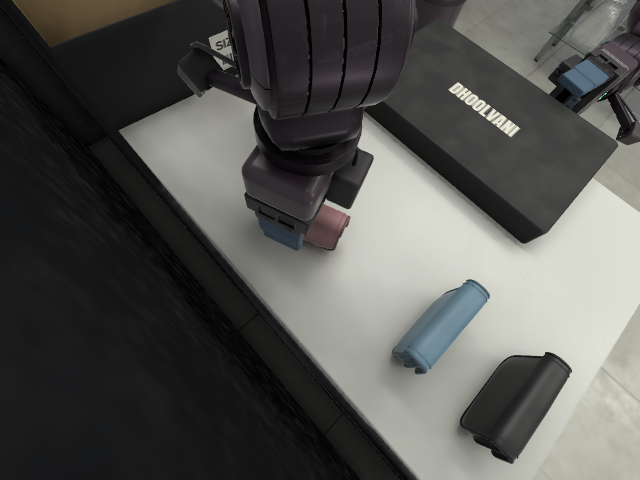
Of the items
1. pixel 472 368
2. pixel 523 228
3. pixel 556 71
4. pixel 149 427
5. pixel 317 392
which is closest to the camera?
pixel 149 427

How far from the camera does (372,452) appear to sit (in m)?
1.099

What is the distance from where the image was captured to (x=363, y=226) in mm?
374

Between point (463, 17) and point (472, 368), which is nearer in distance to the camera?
point (472, 368)

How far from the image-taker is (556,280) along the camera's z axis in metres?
0.366

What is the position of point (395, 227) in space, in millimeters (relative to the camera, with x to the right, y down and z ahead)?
(94, -16, 377)

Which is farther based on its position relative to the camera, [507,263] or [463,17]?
[463,17]

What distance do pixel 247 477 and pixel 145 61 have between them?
17.89 inches

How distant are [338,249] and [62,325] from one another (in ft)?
0.835

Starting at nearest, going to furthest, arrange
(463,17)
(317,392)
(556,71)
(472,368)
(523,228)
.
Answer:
(472,368)
(523,228)
(556,71)
(317,392)
(463,17)

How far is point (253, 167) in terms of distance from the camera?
7.51 inches

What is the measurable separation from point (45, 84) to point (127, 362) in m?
1.491

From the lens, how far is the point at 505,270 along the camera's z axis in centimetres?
36.6

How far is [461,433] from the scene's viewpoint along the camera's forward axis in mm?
299

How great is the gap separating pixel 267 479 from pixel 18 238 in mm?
318

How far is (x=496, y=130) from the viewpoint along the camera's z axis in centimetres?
40.0

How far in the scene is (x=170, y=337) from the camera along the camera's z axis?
385 mm

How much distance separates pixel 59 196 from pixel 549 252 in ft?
2.143

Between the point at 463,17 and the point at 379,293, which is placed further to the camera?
the point at 463,17

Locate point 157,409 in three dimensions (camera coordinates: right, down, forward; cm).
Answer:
(-12.2, 12.7, 22.8)

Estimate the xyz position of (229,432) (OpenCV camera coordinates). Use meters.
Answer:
(-0.095, 0.203, 0.320)

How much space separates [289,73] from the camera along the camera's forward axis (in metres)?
0.117

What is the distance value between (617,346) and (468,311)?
5.216 feet
